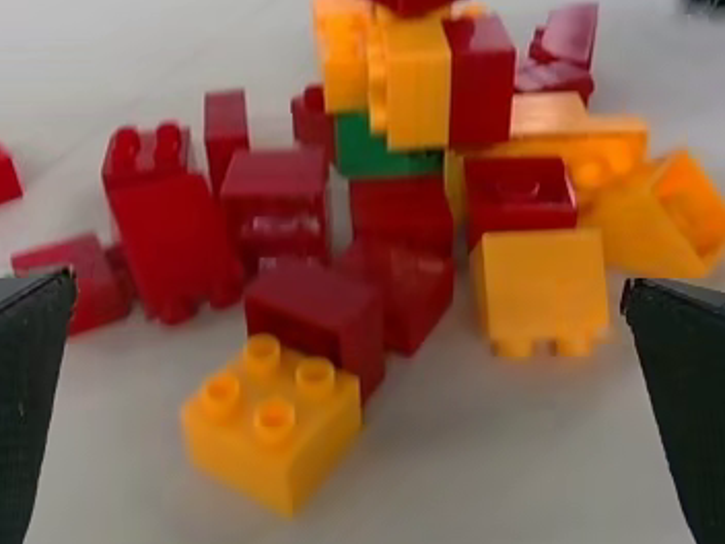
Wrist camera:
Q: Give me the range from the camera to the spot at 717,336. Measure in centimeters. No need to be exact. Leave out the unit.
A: 8
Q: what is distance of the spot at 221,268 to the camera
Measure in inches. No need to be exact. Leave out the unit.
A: 9
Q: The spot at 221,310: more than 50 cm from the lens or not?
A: no
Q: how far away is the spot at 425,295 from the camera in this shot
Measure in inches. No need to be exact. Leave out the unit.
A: 8
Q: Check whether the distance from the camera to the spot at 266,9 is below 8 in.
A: no
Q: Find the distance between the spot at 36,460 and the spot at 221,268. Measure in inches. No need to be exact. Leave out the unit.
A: 6
